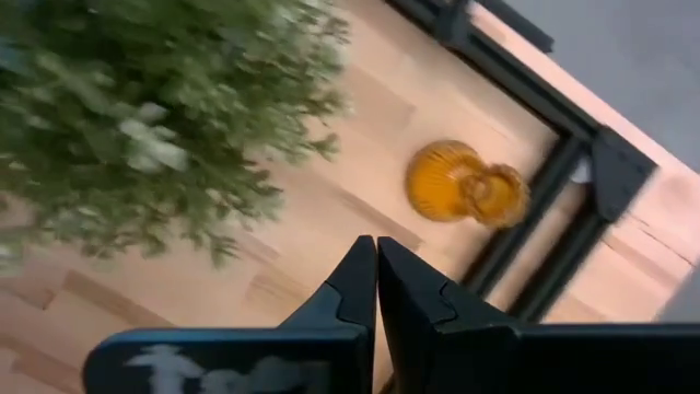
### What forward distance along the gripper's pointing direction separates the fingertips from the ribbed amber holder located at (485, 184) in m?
0.118 m

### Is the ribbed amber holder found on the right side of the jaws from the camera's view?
yep

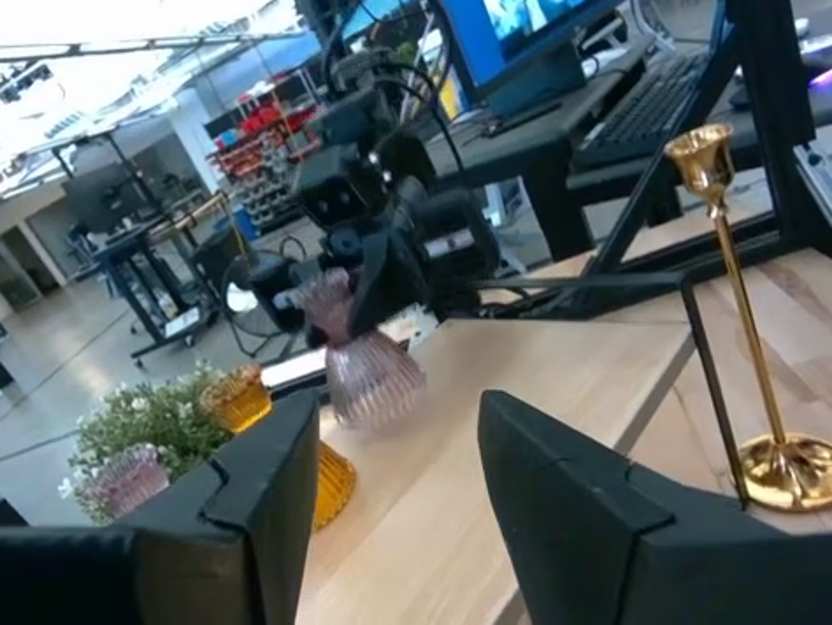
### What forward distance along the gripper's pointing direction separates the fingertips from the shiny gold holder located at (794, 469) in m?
0.213 m

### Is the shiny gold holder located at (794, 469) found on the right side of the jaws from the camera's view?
yep

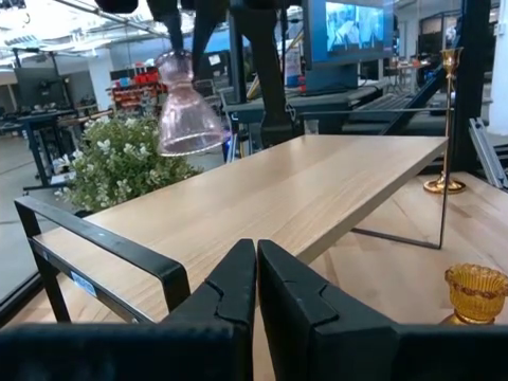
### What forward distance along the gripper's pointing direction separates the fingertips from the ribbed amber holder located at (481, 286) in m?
0.109 m

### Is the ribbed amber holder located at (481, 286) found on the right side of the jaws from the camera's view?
yep

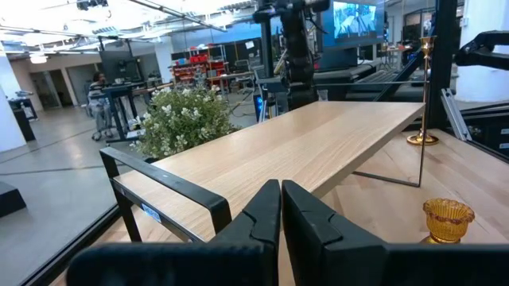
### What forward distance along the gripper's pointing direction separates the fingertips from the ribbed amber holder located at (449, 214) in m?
0.109 m

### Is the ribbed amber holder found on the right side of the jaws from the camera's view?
yep

